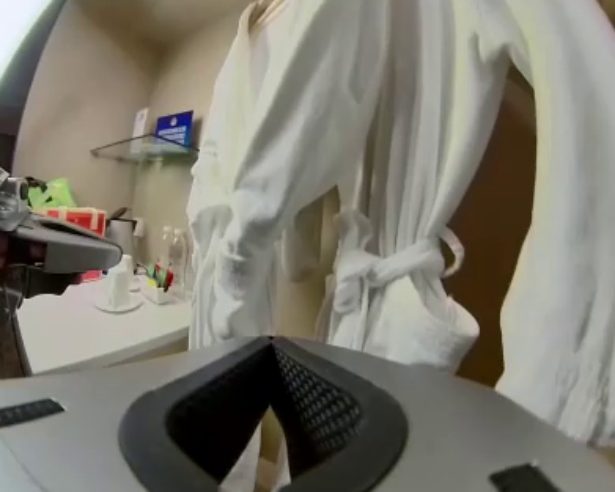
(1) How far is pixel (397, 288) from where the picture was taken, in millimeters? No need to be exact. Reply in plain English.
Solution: 226 mm from the camera.
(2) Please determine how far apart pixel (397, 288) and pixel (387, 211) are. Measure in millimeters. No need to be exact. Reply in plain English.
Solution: About 76 mm, straight-line.
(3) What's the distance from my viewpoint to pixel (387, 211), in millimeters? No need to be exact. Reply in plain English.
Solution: About 236 mm.
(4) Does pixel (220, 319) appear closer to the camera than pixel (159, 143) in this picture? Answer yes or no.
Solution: yes
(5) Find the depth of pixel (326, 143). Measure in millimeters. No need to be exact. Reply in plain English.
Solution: Depth: 218 mm.
